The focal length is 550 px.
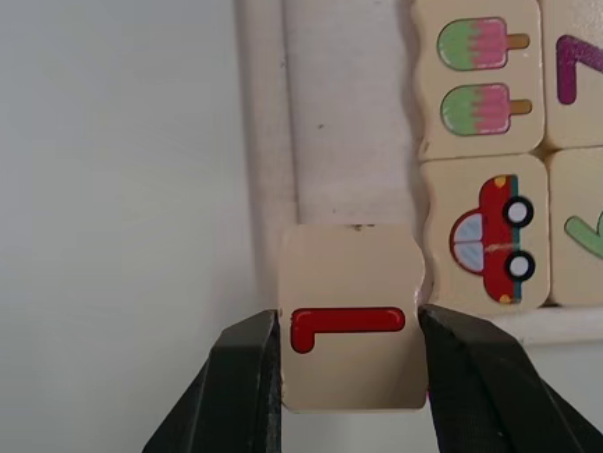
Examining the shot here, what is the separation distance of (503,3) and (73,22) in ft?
0.31

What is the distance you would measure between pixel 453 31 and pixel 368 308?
6.8cm

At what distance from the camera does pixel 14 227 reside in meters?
0.12

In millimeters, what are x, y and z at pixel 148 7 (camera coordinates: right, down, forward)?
(-34, -48, 125)

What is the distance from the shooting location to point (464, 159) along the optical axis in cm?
12.4

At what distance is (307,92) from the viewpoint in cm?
12.4

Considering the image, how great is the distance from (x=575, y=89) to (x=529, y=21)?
0.02m

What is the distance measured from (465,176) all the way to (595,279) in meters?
0.04

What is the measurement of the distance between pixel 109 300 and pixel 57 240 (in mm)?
18

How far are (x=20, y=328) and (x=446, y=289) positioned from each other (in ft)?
0.33

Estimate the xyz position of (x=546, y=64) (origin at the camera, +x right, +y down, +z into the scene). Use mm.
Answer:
(54, -36, 124)

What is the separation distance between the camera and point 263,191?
0.12m

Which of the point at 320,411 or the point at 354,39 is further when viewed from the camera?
the point at 354,39

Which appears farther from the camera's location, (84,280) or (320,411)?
(84,280)

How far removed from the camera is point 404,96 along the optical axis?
0.406ft

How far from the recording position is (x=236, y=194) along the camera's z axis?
125 millimetres

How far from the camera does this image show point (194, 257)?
0.13 meters

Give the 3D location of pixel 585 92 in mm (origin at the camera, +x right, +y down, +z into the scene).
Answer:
(63, -30, 124)

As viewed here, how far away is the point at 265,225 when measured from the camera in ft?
0.41

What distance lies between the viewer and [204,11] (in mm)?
125
